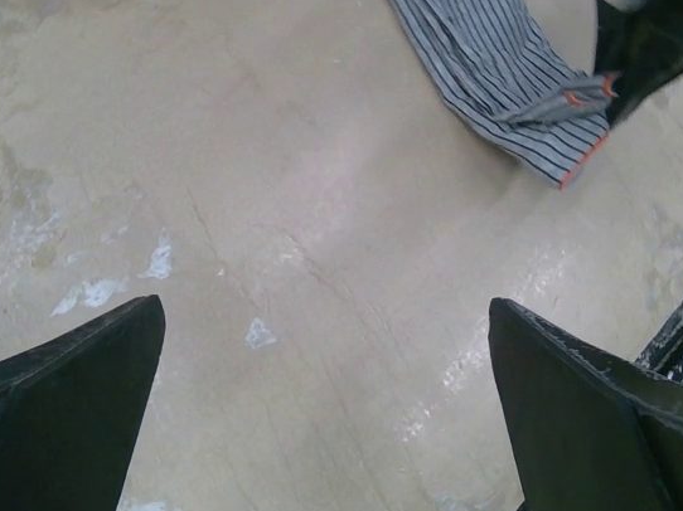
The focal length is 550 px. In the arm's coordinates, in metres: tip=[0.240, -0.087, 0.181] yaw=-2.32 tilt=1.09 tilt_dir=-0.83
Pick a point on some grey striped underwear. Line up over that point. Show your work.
Grey striped underwear: pixel (531, 103)
Where the gripper would land: (294, 333)
Gap right in the picture: about 0.138 m
Gap up in the picture: about 0.137 m
Picture right, in the arm's axes = (cos(yaw), sin(yaw)) = (cos(-2.32), sin(-2.32)) = (-0.681, -0.732)
Picture up, in the arm's axes = (-sin(yaw), cos(yaw)) = (0.732, -0.681)
Move = gap right * picture right + gap up * picture up = 0.138 * (-0.681, -0.732) + 0.137 * (0.732, -0.681) = (0.006, -0.194) m
Target = tip + move = (0.240, -0.087) + (0.006, -0.194) = (0.246, -0.281) m
Length of the move = sqrt(0.006^2 + (-0.194)^2) = 0.194 m
Lined up already (within 0.02 m)? 0.194 >= 0.02, so no
